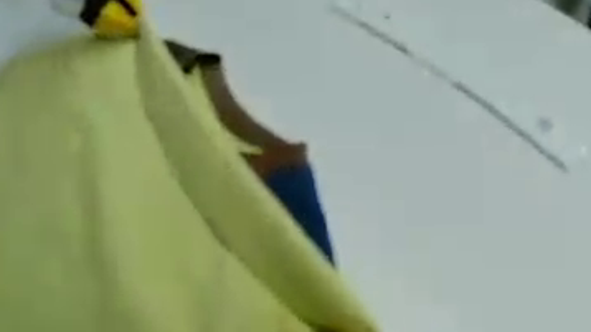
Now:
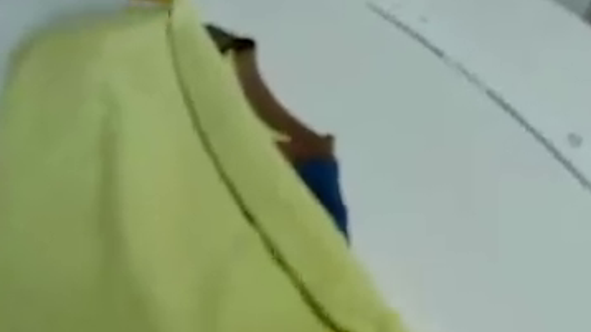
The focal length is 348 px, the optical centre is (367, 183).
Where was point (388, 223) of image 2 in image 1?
[367, 224]
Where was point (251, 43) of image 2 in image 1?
[217, 58]
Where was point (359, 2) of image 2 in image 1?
[321, 6]
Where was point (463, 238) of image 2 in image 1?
[441, 232]
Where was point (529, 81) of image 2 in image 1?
[495, 70]
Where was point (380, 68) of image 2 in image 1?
[346, 71]
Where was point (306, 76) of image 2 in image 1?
[274, 86]
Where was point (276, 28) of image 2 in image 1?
[241, 40]
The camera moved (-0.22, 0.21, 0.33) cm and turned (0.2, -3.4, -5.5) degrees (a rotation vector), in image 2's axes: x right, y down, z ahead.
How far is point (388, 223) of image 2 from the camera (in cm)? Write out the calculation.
Match in image 1: (367, 224)
Lens distortion: small
Without the rotation = (367, 224) rotated by (-0.2, 3.4, 5.5) degrees = (384, 226)
Shift in x = 384 - 388 = -4 px, too small to triangulate
Depth ≈ 16.9 cm
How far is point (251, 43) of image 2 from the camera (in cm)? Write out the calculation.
Match in image 1: (217, 58)
Lens distortion: too large to triangulate
Depth ≈ 23.9 cm
